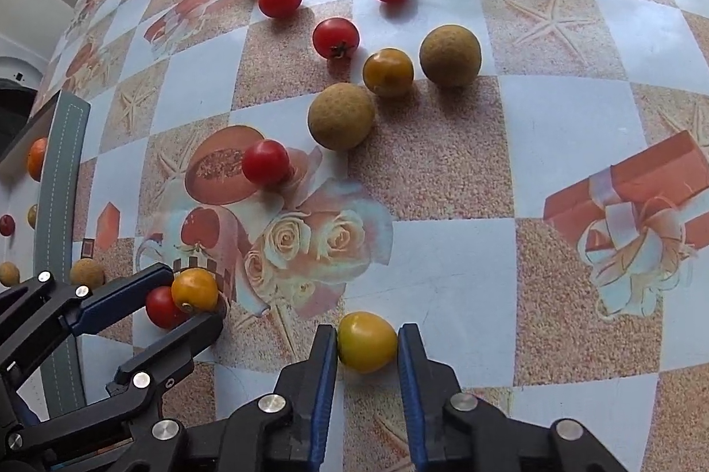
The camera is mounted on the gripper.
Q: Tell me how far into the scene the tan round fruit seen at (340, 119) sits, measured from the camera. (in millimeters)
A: approx. 123 millimeters
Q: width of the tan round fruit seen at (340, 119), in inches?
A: approx. 1.0 inches
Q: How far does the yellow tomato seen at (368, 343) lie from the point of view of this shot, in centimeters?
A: approx. 11.4 centimeters
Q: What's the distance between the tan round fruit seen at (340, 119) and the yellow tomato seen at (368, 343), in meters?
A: approx. 0.080 meters
